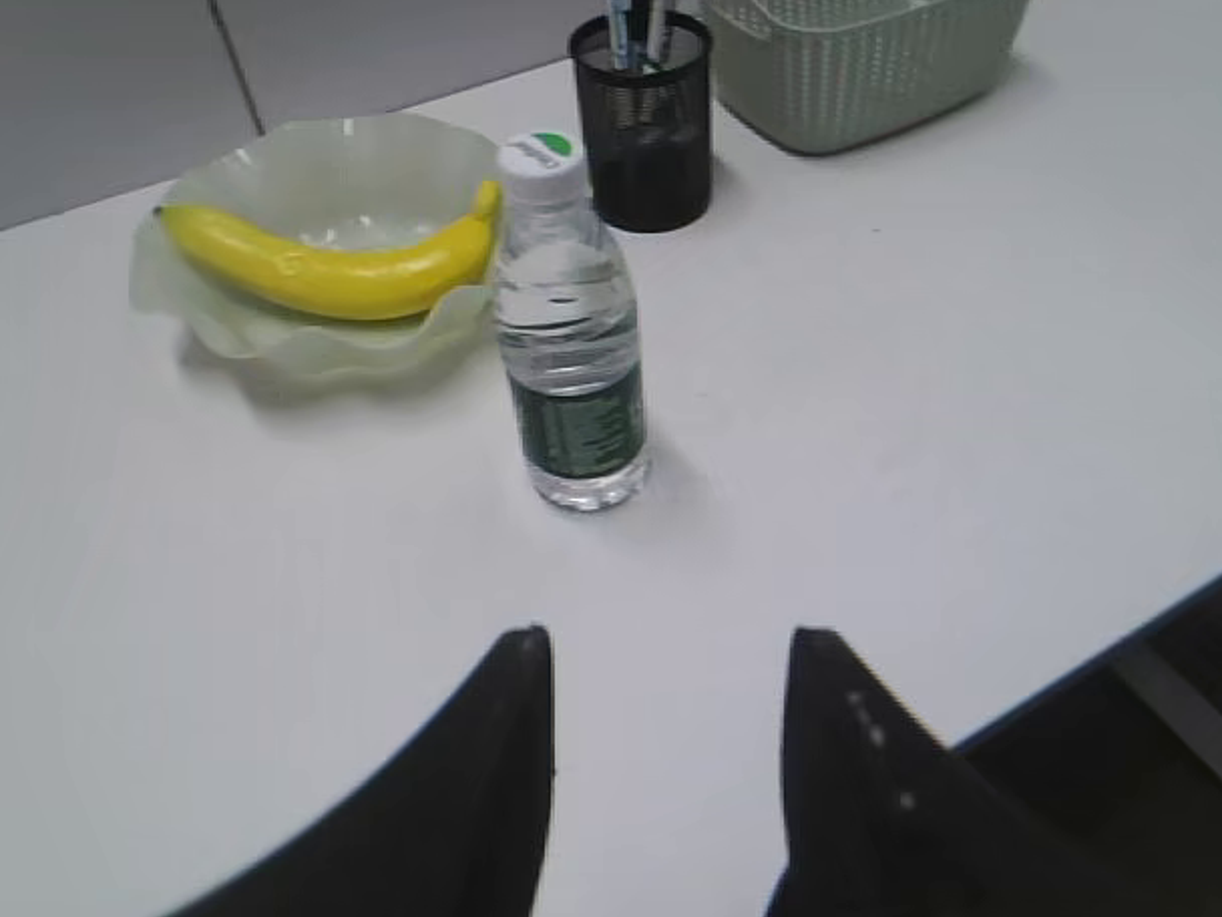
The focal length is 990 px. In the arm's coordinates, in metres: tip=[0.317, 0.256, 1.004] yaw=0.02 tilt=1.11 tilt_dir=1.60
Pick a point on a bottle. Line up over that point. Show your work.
Bottle: pixel (565, 294)
Going straight down, the gripper lands: below the image
Gap right in the image ~ -0.037 m
Gap up in the image ~ 0.234 m
Image right, in the arm's axes = (cos(yaw), sin(yaw)) = (cos(0.02), sin(0.02)) = (1.000, 0.020)
Image up, in the arm's axes = (-sin(yaw), cos(yaw)) = (-0.020, 1.000)
Move = gap right * image right + gap up * image up = -0.037 * (1.000, 0.020) + 0.234 * (-0.020, 1.000) = (-0.042, 0.233) m
New position = tip + move = (0.317, 0.256) + (-0.042, 0.233) = (0.275, 0.489) m
Distance to move = sqrt((-0.042)**2 + 0.233**2) = 0.237 m
Lined up before the move (within 0.02 m)? 0.237 >= 0.02, so no
